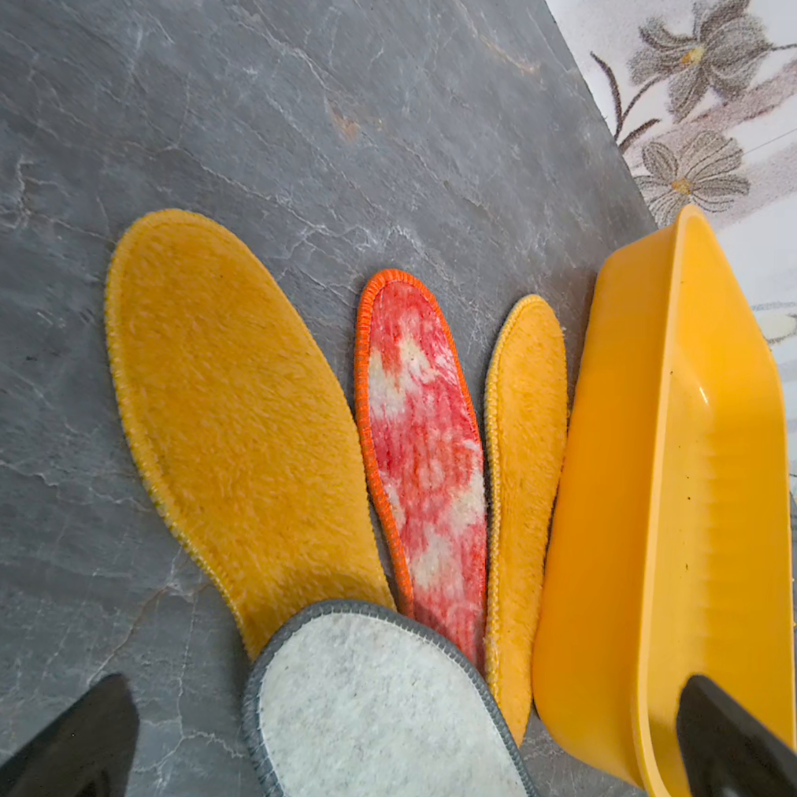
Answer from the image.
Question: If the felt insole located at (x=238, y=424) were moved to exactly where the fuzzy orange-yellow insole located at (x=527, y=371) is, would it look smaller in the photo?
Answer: Yes.

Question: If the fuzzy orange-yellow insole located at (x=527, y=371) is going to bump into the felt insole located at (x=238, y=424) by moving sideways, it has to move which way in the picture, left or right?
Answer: Left.

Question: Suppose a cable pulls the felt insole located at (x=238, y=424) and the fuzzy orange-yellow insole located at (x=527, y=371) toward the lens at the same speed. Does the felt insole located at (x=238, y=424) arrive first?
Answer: Yes.

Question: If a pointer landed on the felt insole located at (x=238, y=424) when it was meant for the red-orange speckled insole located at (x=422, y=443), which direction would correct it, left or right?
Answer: Right.

